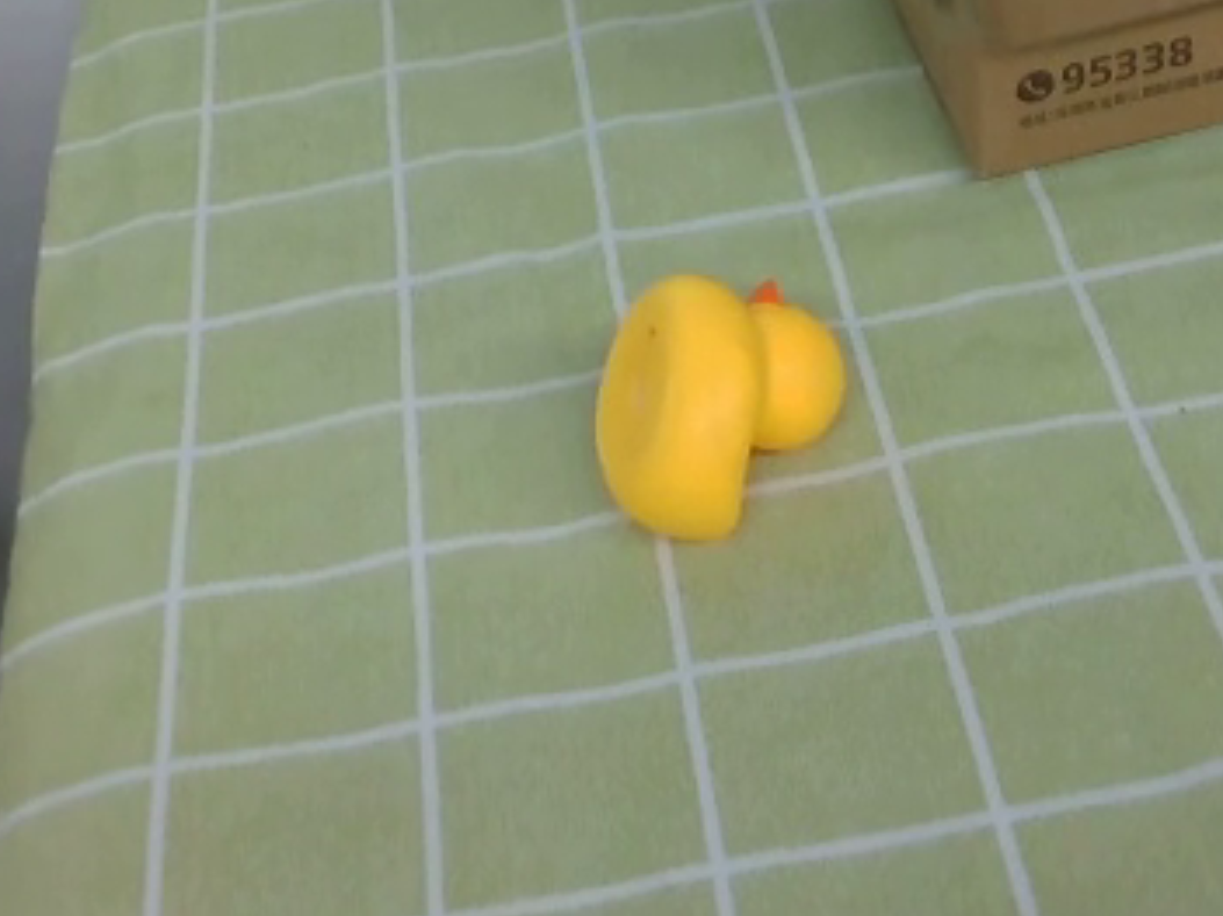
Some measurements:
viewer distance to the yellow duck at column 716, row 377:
39.9 cm
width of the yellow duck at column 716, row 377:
5.1 cm
